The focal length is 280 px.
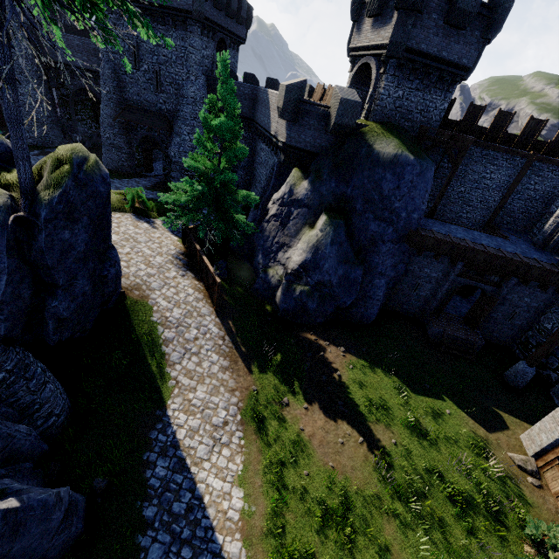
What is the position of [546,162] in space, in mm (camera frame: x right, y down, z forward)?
(17841, -7855, 18688)

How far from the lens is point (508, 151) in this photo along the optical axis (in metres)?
18.9

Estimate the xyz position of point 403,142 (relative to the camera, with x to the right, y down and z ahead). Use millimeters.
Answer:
(7072, -7821, 15992)

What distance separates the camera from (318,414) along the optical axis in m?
12.3

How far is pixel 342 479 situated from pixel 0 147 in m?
14.6

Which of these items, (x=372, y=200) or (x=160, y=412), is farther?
(x=372, y=200)

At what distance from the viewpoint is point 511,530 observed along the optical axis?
32.7ft

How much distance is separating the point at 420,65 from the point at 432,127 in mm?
3302

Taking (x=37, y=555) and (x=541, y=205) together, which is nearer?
(x=37, y=555)

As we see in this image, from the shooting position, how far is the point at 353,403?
42.2ft

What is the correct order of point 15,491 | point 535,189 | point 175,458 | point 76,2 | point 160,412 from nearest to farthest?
1. point 15,491
2. point 76,2
3. point 175,458
4. point 160,412
5. point 535,189

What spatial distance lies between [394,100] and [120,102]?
2614 centimetres

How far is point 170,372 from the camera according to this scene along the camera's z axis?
11867mm

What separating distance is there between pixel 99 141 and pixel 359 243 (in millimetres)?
39409

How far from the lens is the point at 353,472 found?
10.6m

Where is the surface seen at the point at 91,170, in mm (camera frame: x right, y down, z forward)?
(-5046, -2915, 7492)

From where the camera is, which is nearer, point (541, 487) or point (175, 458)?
point (175, 458)

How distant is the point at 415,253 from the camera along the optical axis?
17.1 meters

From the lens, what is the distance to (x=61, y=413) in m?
9.56

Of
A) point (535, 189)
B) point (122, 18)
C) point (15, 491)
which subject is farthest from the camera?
point (122, 18)

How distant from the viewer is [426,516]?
988cm

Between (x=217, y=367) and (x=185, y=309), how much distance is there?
11.1 feet

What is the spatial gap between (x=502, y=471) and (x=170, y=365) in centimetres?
1428
